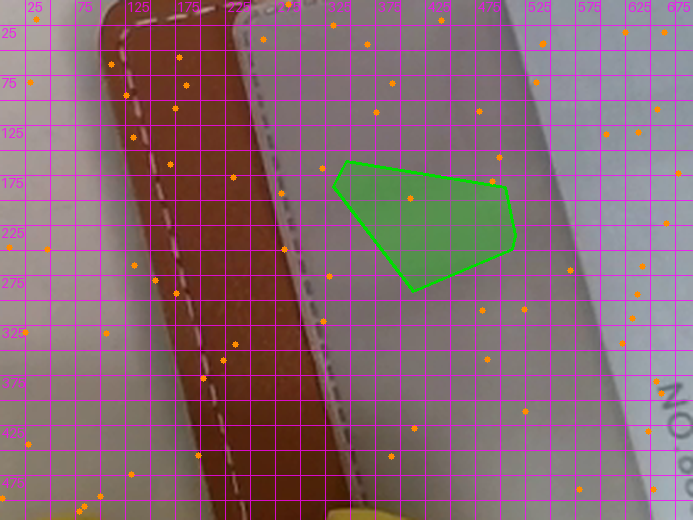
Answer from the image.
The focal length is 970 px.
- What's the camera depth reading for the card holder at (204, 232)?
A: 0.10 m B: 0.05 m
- A
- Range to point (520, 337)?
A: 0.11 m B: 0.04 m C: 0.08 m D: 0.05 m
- A
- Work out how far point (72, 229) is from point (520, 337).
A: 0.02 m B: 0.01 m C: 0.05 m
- C
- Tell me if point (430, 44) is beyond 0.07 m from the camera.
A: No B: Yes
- B
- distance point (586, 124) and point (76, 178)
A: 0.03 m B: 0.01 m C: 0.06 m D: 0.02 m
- C
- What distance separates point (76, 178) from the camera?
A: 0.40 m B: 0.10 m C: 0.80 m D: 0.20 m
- B
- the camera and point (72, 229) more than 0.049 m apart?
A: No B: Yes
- B
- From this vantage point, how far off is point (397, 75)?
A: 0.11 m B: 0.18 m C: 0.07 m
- A
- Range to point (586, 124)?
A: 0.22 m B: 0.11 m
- B
